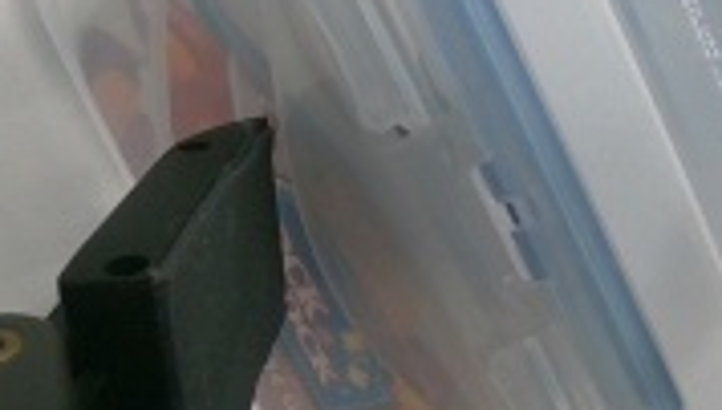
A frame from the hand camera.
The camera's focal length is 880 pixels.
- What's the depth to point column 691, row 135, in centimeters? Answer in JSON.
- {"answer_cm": 10.9}
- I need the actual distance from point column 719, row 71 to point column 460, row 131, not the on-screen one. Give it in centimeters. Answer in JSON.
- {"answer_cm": 5.5}
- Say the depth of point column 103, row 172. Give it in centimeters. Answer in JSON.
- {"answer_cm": 12.9}
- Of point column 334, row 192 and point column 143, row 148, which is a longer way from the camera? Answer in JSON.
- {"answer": "point column 143, row 148"}
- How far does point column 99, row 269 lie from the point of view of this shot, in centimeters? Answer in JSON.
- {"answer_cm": 6.4}
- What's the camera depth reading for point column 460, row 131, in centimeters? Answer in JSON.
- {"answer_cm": 8.4}
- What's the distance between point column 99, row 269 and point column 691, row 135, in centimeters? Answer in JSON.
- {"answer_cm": 7.7}
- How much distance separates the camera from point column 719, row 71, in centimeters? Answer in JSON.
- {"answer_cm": 11.8}
